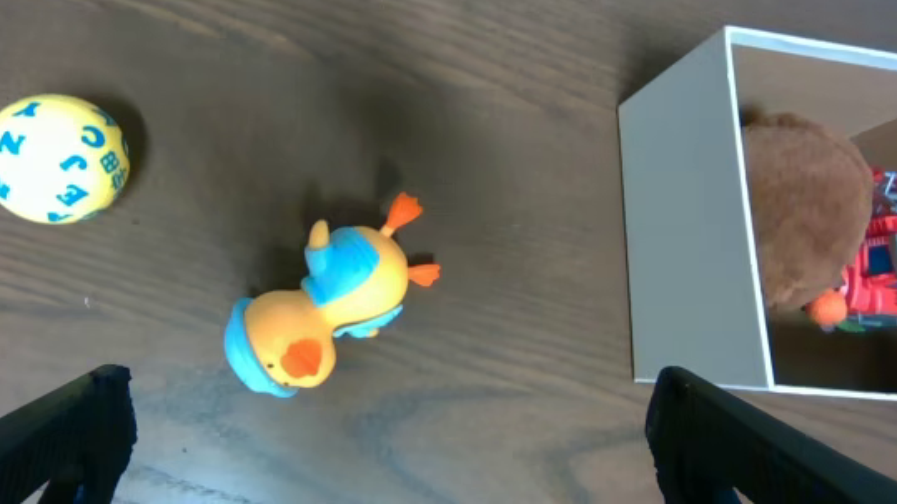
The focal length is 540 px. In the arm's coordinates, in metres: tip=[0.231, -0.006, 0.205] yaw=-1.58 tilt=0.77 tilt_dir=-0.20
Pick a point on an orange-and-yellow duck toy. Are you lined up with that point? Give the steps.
Orange-and-yellow duck toy: at (288, 323)
Where the gripper would land if it went straight down: (317, 378)
Offset right in the image ≈ -0.015 m
Offset up in the image ≈ 0.025 m
Image right, in the arm's axes = (cos(yaw), sin(yaw)) = (cos(-1.58), sin(-1.58)) = (-0.009, -1.000)
Image up, in the arm's axes = (-sin(yaw), cos(yaw)) = (1.000, -0.009)
Move = offset right * image right + offset up * image up = -0.015 * (-0.009, -1.000) + 0.025 * (1.000, -0.009) = (0.025, 0.015) m
Target = tip + move = (0.231, -0.006) + (0.025, 0.015) = (0.256, 0.009) m
Distance to move = sqrt(0.025^2 + 0.015^2) = 0.029 m
Lined up (within 0.02 m)? 0.029 >= 0.02, so no
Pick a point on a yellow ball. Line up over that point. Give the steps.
Yellow ball: at (52, 152)
Where the gripper would land if it went straight down: (317, 378)
Offset right in the image ≈ -0.128 m
Offset up in the image ≈ 0.098 m
Image right, in the arm's axes = (cos(yaw), sin(yaw)) = (cos(-1.58), sin(-1.58)) = (-0.009, -1.000)
Image up, in the arm's axes = (-sin(yaw), cos(yaw)) = (1.000, -0.009)
Move = offset right * image right + offset up * image up = -0.128 * (-0.009, -1.000) + 0.098 * (1.000, -0.009) = (0.099, 0.127) m
Target = tip + move = (0.231, -0.006) + (0.099, 0.127) = (0.330, 0.121) m
Distance to move = sqrt(0.099^2 + 0.127^2) = 0.161 m
Lined up to begin with (within 0.02 m)? 0.161 >= 0.02, so no
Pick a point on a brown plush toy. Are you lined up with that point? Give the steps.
Brown plush toy: at (806, 168)
Where the gripper would land if it went straight down: (317, 378)
Offset right in the image ≈ 0.257 m
Offset up in the image ≈ 0.110 m
Image right, in the arm's axes = (cos(yaw), sin(yaw)) = (cos(-1.58), sin(-1.58)) = (-0.009, -1.000)
Image up, in the arm's axes = (-sin(yaw), cos(yaw)) = (1.000, -0.009)
Move = offset right * image right + offset up * image up = 0.257 * (-0.009, -1.000) + 0.110 * (1.000, -0.009) = (0.108, -0.258) m
Target = tip + move = (0.231, -0.006) + (0.108, -0.258) = (0.339, -0.264) m
Distance to move = sqrt(0.108^2 + (-0.258)^2) = 0.280 m
Lined up (within 0.02 m)? 0.280 >= 0.02, so no
